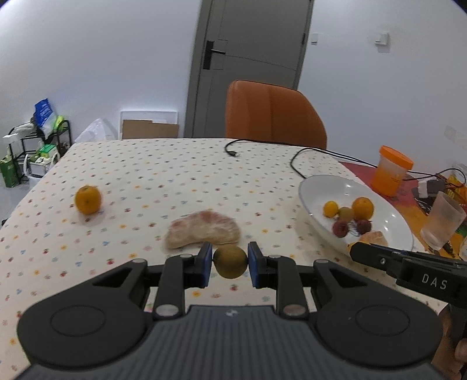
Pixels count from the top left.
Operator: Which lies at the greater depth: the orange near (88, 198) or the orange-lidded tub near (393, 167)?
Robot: orange-lidded tub
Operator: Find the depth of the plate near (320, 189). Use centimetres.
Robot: 34.6
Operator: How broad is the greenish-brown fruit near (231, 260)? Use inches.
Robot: 0.8
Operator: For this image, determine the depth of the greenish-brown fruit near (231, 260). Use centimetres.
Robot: 12.7
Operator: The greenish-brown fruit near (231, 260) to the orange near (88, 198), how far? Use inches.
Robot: 8.3
